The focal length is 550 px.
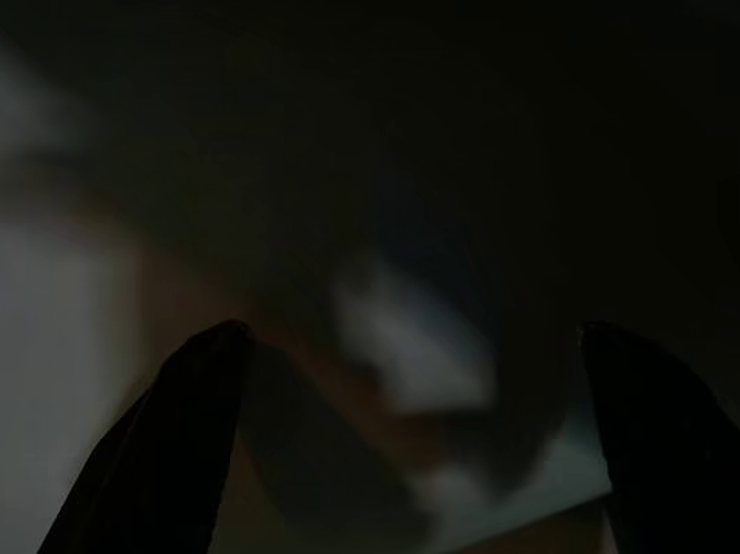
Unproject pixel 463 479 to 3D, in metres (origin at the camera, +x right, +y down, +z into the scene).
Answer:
(0.020, 0.044, 0.118)

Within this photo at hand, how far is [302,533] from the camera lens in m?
0.115

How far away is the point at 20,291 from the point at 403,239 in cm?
7.4

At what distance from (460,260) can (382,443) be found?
42mm

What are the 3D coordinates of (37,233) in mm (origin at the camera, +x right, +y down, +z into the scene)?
(-63, -8, 105)

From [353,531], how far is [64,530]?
0.066 m

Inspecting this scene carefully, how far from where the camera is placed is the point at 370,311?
112mm

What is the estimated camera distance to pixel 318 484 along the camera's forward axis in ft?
0.376

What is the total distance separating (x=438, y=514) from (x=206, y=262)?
73mm

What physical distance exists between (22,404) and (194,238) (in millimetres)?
46

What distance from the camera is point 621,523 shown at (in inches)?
3.52

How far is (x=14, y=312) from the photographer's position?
10.5 centimetres

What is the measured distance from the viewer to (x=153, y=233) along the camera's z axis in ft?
0.353

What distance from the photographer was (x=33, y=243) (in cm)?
10.5

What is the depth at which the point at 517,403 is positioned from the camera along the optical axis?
0.380 feet

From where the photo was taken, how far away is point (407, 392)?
0.374 feet

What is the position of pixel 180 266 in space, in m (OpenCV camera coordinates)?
(-0.037, -0.002, 0.109)
